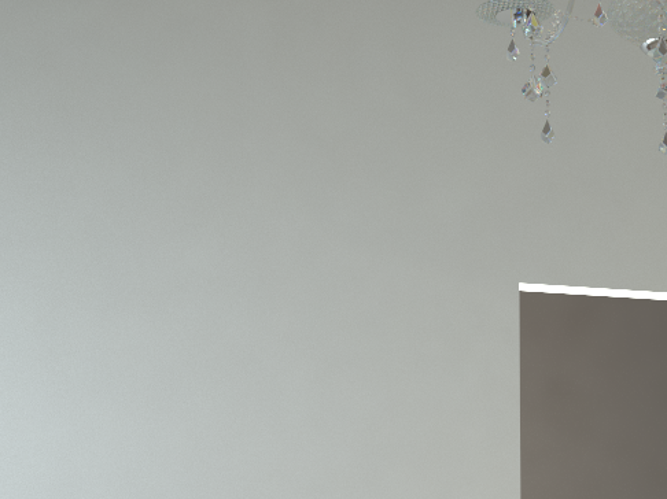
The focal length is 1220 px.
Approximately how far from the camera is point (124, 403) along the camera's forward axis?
3346 millimetres

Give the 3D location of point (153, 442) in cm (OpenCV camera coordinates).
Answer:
(-50, 53, 334)

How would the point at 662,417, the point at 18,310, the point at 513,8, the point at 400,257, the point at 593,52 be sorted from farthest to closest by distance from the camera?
the point at 662,417 > the point at 593,52 > the point at 400,257 > the point at 18,310 > the point at 513,8

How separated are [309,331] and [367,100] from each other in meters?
0.73

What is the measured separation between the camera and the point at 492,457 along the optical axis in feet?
11.7

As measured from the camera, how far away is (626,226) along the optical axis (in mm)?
3834

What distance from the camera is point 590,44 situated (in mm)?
3931

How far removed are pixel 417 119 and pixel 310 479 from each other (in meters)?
1.14

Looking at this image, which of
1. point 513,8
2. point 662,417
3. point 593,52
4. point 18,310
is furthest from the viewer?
point 662,417

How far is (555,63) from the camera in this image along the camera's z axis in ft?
12.7

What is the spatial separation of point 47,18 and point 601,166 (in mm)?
1740

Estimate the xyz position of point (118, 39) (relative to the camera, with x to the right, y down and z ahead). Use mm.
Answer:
(-616, -603, 3547)

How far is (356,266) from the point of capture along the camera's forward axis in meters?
3.59

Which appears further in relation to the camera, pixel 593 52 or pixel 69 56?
pixel 593 52

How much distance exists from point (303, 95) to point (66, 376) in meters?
1.08

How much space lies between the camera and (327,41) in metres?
3.71

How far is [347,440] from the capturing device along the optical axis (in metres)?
3.48

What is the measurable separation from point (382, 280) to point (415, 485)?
61cm

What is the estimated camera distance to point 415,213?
367 cm

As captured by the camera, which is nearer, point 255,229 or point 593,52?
point 255,229

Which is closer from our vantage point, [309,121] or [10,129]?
[10,129]

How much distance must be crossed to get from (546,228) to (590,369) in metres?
1.89

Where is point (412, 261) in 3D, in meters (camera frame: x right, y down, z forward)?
(0.24, 0.04, 3.64)
